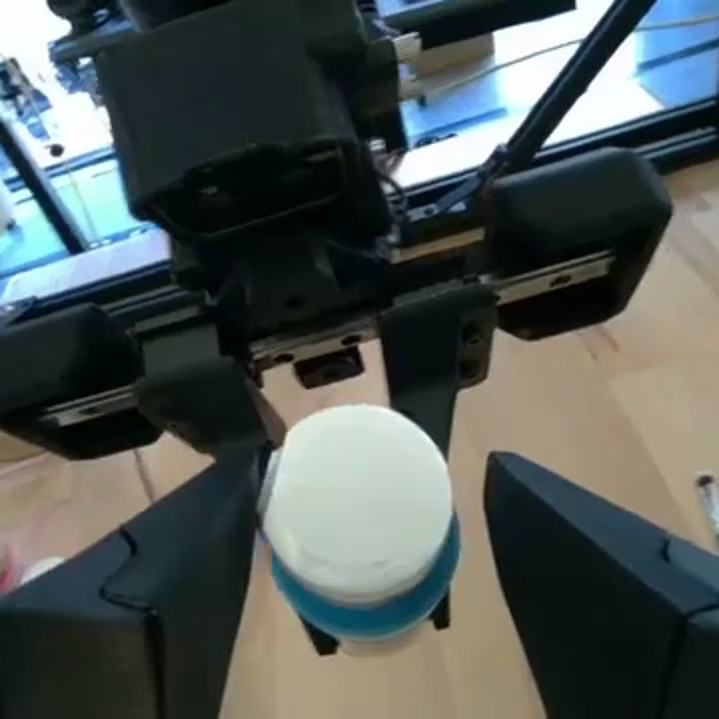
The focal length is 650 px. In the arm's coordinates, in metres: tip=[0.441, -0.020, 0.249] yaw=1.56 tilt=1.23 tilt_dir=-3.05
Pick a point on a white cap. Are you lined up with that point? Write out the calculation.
White cap: at (356, 504)
Spot straight below the gripper: (369, 478)
Gap right in the image ≈ 0.000 m
Gap up in the image ≈ -0.017 m
Image right, in the arm's axes = (cos(yaw), sin(yaw)) = (cos(1.56), sin(1.56)) = (0.011, 1.000)
Image up, in the arm's axes = (-sin(yaw), cos(yaw)) = (-1.000, 0.011)
Move = gap right × image right + gap up × image up = 0.000 × (0.011, 1.000) + (-0.017) × (-1.000, 0.011) = (0.017, 0.000) m
Target = tip + move = (0.441, -0.020) + (0.017, 0.000) = (0.458, -0.020) m
Distance to move = √(0.017² + 0.000²) = 0.017 m
Lined up (within 0.02 m)? 0.017 < 0.02, so yes
